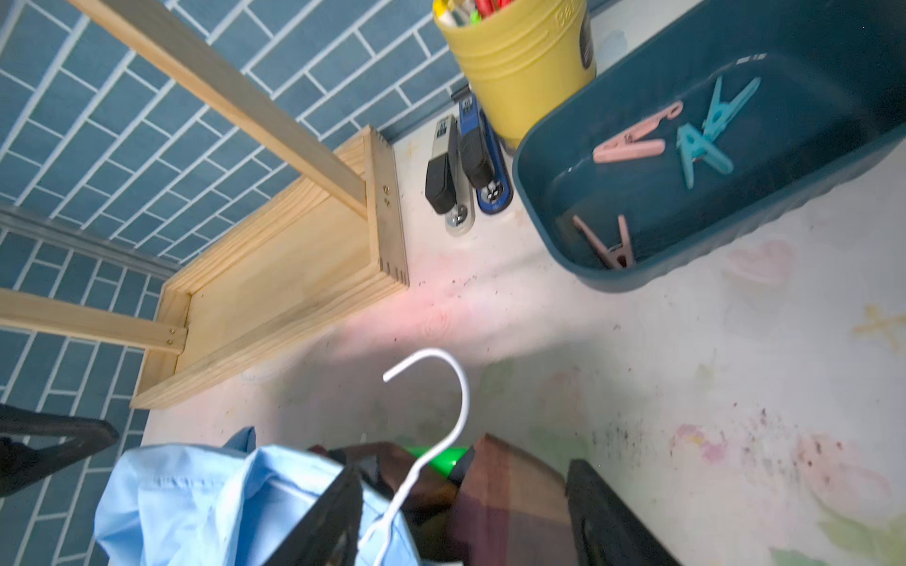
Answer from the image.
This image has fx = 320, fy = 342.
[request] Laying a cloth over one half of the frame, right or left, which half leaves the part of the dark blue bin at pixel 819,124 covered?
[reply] right
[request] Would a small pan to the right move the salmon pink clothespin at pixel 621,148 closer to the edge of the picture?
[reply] no
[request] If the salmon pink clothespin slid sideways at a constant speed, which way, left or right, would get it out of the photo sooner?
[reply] right
